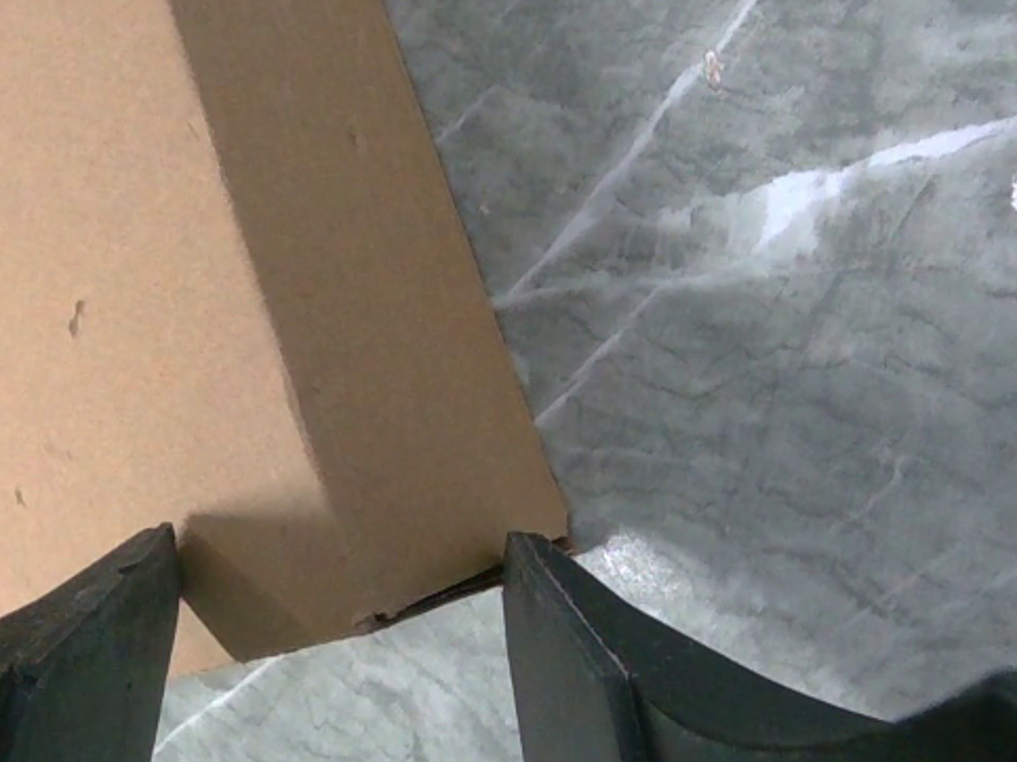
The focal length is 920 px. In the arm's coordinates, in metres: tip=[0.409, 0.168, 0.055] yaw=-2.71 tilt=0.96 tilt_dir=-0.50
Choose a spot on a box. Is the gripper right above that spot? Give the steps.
Box: at (104, 251)
Where the gripper would land: (345, 550)
Gap right in the image ≈ -0.037 m
Gap up in the image ≈ 0.048 m
Image right, in the arm's axes = (cos(yaw), sin(yaw)) = (cos(-2.71), sin(-2.71)) = (-0.908, -0.418)
Image up, in the arm's axes = (-sin(yaw), cos(yaw)) = (0.418, -0.908)
Move = gap right × image right + gap up × image up = -0.037 × (-0.908, -0.418) + 0.048 × (0.418, -0.908) = (0.054, -0.028) m
New position = tip + move = (0.409, 0.168) + (0.054, -0.028) = (0.463, 0.140) m
Length of the move = √(0.054² + (-0.028)²) = 0.061 m
Lined up (within 0.02 m)? 0.061 ≥ 0.02, so no
